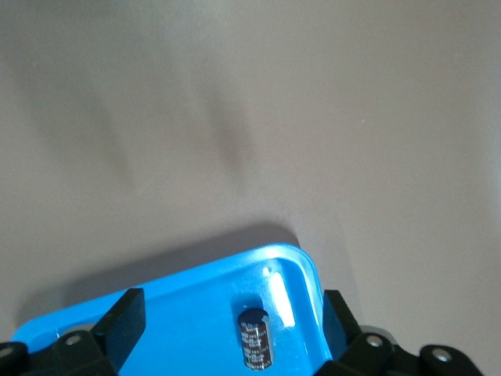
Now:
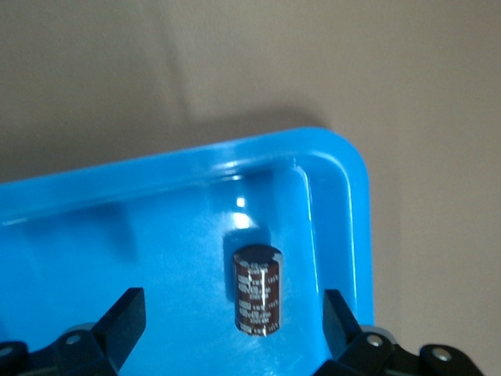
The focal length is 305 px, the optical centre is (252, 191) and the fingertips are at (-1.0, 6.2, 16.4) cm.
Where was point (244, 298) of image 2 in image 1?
[246, 346]
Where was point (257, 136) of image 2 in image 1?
[243, 252]
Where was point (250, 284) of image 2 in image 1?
[248, 338]
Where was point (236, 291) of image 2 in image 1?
[241, 341]
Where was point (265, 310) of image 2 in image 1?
[260, 353]
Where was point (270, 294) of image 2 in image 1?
[262, 343]
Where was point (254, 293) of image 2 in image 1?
[251, 343]
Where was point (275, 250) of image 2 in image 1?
[265, 313]
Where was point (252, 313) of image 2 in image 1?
[252, 356]
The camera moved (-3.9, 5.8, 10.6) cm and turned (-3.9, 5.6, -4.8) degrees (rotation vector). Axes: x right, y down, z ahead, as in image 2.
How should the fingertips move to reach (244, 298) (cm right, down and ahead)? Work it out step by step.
In image 1: (246, 346)
Lens distortion: small
Corrected for the turn = (246, 346) rotated by (3.9, -5.6, 4.8) degrees = (205, 320)
Parallax in x = 205 − 244 = -39 px
Pixels from centre = 205 − 252 = -47 px
Depth = (focal length × move right − pixels from centre × move ahead) ÷ parallax = (305 × (-3.9) − (-47) × 10.6) ÷ (-39) = (-1189.5 − (-498.2)) ÷ (-39) = -691.3 ÷ (-39) = 17.7 cm
Right of the camera = (x − centre x) × depth ÷ focal length = (244 − 252) × 17.7 ÷ 305 = -0.5 cm
Down from the camera = (y − centre y) × depth ÷ focal length = (298 − 191) × 17.7 ÷ 305 = 6.2 cm
From the fingertips = (right, down, depth) − fingertips = (-0.5, 6.2, 17.7) − (-1.0, 6.2, 16.4) = (0.5, 0.0, 1.3) cm
If I closed now, would that point be between the fingertips? maybe
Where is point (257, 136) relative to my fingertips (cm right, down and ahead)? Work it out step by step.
In image 1: (243, 252)
Lens distortion: small
Corrected for the turn = (243, 252) rotated by (3.9, -5.6, 4.8) degrees = (209, 229)
Parallax in y = 229 − 136 = 93 px
Pixels from centre = 229 − 191 = 38 px
Depth = (focal length × move down − pixels from centre × move ahead) ÷ parallax = (305 × 5.8 − 38 × 10.6) ÷ 93 = (1769 − 402.8) ÷ 93 = 1366.2 ÷ 93 = 14.7 cm
Right of the camera = (x − centre x) × depth ÷ focal length = (257 − 252) × 14.7 ÷ 305 = 0.2 cm
Down from the camera = (y − centre y) × depth ÷ focal length = (136 − 191) × 14.7 ÷ 305 = -2.7 cm
From the fingertips = (right, down, depth) − fingertips = (0.2, -2.7, 14.7) − (-1.0, 6.2, 16.4) = (1.2, -8.9, -1.7) cm
If I closed now, would that point be between the fingertips? no
